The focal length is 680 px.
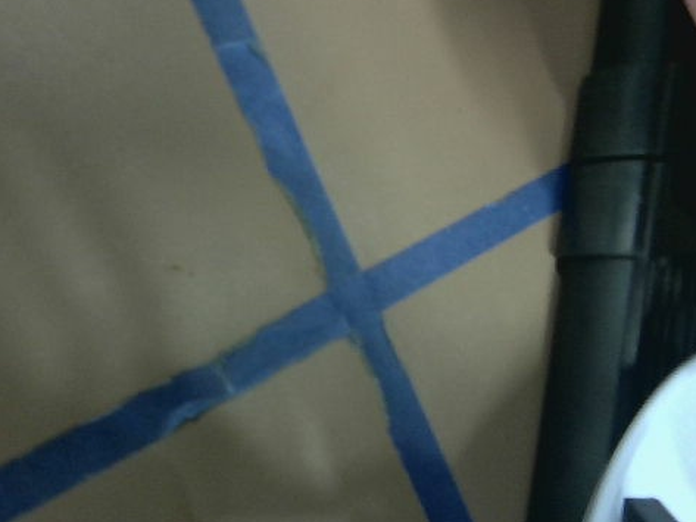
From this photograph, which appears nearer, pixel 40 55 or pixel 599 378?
pixel 40 55

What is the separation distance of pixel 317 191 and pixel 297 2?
0.04 meters

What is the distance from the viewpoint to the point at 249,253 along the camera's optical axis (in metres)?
0.14

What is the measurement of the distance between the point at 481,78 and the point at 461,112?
0.034 ft

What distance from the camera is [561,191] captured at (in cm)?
17.0

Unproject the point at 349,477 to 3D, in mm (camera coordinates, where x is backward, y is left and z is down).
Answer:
(-144, 0, 46)

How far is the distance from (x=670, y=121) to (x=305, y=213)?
8.3 cm

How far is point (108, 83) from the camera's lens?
0.419 feet

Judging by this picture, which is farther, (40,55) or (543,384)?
(543,384)

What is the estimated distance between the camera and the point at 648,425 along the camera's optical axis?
136 mm

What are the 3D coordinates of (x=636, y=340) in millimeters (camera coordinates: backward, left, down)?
(-150, -64, 18)

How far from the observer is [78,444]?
12.3cm

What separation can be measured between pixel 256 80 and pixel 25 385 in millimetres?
73

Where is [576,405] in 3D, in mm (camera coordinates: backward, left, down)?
(-153, -51, 33)

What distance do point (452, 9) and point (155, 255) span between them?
0.09 m

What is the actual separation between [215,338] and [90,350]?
0.075ft

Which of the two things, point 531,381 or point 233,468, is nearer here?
point 233,468

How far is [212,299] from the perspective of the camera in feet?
0.44

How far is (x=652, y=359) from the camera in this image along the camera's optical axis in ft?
0.49

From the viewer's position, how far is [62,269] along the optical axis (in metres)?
0.12

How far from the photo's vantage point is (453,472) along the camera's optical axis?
154 millimetres
